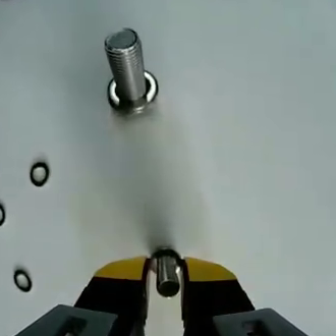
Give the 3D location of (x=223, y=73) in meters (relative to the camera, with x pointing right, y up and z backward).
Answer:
(0.047, 0.077, -0.163)

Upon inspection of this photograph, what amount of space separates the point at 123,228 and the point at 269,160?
114 millimetres

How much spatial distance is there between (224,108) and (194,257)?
10.8 centimetres

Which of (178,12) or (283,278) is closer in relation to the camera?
(283,278)

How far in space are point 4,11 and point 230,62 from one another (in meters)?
0.334

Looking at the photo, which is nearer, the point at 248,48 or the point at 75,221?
the point at 75,221

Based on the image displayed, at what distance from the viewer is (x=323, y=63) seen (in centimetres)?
17.6

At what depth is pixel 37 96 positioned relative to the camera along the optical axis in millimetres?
154

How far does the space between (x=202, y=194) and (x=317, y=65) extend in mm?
193

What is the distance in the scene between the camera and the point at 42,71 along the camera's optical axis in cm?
16.0

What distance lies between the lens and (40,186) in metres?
0.138

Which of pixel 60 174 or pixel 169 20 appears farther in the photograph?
pixel 169 20

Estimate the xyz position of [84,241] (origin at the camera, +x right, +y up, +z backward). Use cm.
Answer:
(-5.5, -5.0, -13.2)

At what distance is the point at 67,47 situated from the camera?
16.7 cm

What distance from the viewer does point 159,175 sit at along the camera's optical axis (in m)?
0.143

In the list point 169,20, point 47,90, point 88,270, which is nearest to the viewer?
point 88,270

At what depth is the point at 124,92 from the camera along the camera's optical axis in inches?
4.97

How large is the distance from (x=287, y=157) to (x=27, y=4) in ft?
1.195

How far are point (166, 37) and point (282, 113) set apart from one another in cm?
12.1

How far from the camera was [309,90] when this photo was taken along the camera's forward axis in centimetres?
16.5

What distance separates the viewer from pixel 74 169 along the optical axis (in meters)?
0.142

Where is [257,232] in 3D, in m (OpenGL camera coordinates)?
(0.063, -0.045, -0.137)

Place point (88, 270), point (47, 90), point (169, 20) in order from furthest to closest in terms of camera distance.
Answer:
point (169, 20) → point (47, 90) → point (88, 270)
